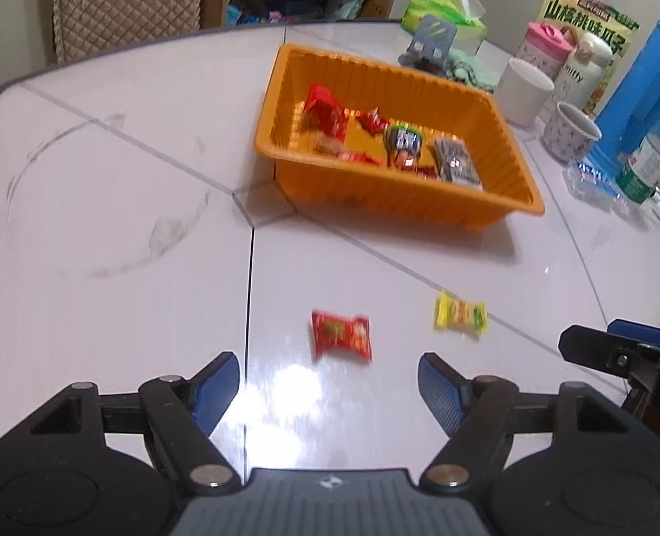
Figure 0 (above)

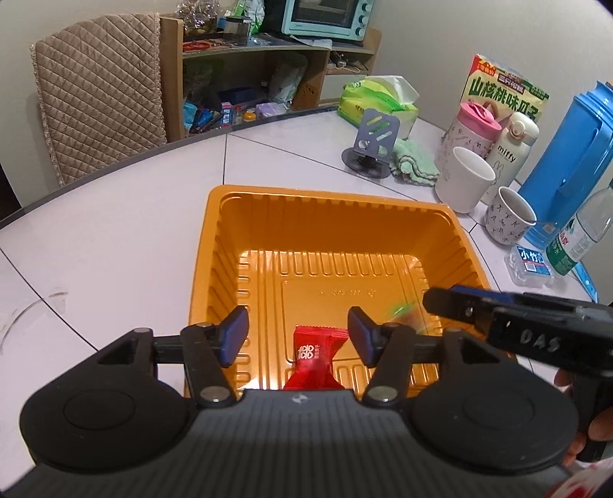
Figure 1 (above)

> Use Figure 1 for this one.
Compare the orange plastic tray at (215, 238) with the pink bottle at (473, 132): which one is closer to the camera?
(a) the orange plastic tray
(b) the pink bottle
(a)
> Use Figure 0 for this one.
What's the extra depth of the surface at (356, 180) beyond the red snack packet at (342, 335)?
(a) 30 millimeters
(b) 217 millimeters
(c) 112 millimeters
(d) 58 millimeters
(d)
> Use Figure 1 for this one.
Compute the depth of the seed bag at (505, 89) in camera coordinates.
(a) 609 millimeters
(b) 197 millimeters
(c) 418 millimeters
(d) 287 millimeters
(c)
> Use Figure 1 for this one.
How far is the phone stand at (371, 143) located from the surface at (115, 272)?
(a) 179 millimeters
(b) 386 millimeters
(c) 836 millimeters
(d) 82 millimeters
(b)
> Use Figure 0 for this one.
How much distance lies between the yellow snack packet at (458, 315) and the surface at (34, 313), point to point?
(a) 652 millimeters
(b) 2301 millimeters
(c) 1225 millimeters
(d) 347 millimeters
(d)
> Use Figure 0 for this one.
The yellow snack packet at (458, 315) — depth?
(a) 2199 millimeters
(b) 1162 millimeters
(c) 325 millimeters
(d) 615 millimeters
(c)
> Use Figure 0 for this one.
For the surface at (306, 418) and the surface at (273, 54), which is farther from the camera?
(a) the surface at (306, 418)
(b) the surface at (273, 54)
(b)
